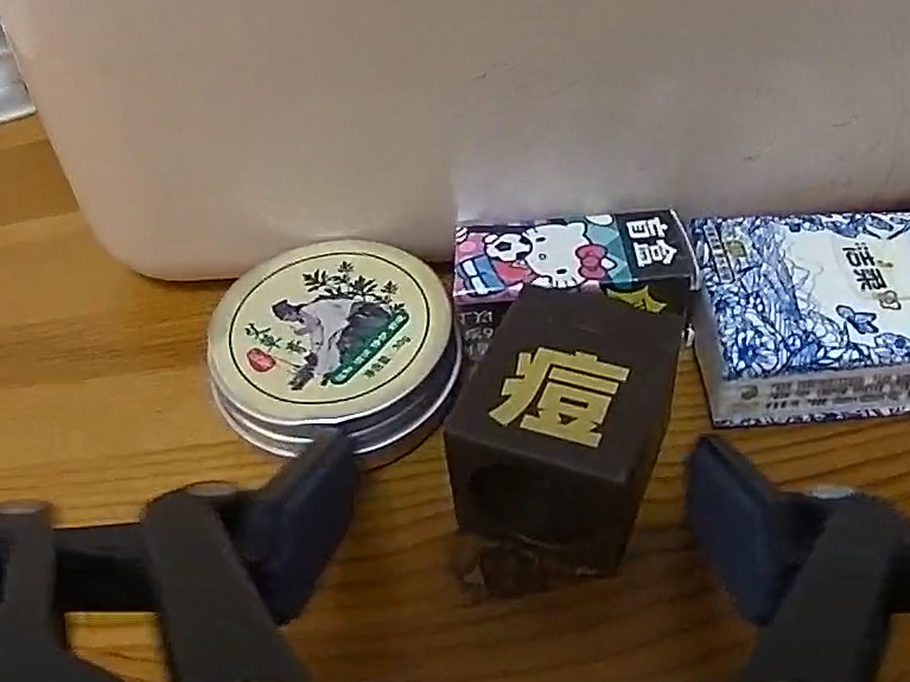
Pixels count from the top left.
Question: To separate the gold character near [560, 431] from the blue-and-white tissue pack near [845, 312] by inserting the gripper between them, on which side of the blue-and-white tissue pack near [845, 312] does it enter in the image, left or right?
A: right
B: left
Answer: B

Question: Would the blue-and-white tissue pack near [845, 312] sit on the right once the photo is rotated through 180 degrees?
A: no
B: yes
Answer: A

